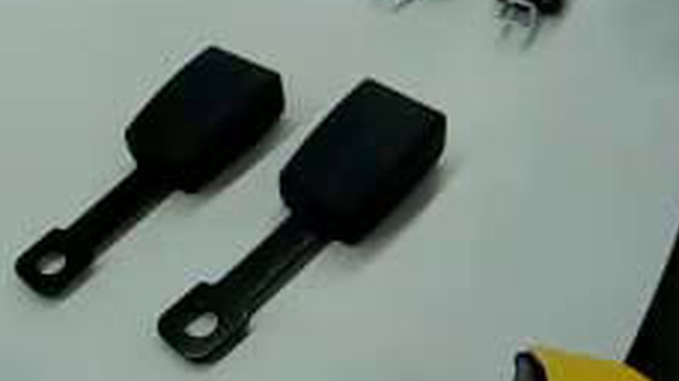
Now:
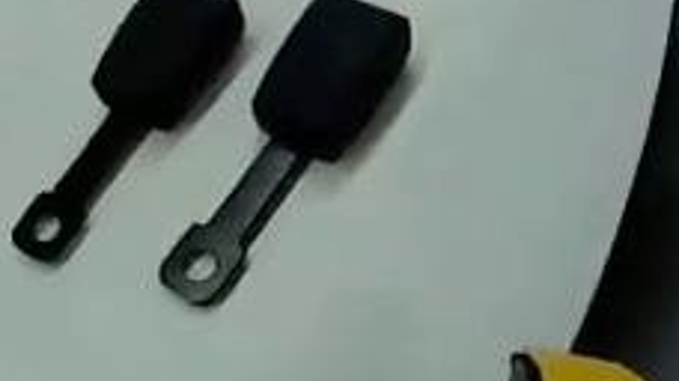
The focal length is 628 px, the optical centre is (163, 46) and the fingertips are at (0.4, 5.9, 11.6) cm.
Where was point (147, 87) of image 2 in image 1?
[178, 149]
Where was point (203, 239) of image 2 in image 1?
[209, 298]
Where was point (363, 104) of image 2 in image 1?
[388, 196]
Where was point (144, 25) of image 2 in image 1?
[185, 90]
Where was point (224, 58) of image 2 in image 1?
[260, 132]
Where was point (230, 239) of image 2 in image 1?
[237, 302]
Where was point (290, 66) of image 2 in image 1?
[320, 148]
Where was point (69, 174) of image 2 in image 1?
[86, 217]
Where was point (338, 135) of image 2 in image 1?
[359, 222]
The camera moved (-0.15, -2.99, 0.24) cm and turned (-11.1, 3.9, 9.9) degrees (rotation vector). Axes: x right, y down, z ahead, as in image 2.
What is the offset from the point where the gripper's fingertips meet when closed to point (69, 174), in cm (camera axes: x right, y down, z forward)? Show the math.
In image 1: (86, 217)
Lens distortion: small
With the camera's turn undone = (86, 217) rotated by (11.1, -3.9, -9.9) degrees = (65, 107)
Disparity in y = 107 - 174 = -67 px
Pixels from centre = 107 - 46 = 61 px
Depth = (focal length × move down - pixels from centre × move ahead) / disparity = (628 × (-2.99) - 61 × 0.24) / (-67) = (-1877.72 - 14.64) / (-67) = -1892.36 / (-67) = 28.2 cm
Right of the camera ≈ -4.3 cm
Down from the camera ≈ 5.9 cm
Offset = (right, down, depth) - fingertips = (-4.3, 5.9, 28.2) - (0.4, 5.9, 11.6) = (-4.7, 0.0, 16.6) cm
Would closing now pinch that exact spot? no
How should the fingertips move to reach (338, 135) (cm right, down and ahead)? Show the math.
In image 1: (359, 222)
Lens distortion: significant, but it mostly cancels in the depth
With the camera's turn undone = (359, 222) rotated by (11.1, -3.9, -9.9) degrees = (324, 64)
Disparity in y = 64 - 135 = -71 px
Pixels from centre = 64 - 46 = 18 px
Depth = (focal length × move down - pixels from centre × move ahead) / disparity = (628 × (-2.99) - 18 × 0.24) / (-71) = (-1877.72 - 4.32) / (-71) = -1882.04 / (-71) = 26.5 cm
Right of the camera ≈ 7.6 cm
Down from the camera ≈ 3.9 cm
Offset = (right, down, depth) - fingertips = (7.6, 3.9, 26.5) - (0.4, 5.9, 11.6) = (7.2, -2.0, 14.9) cm
Would closing now pinch that exact spot? no
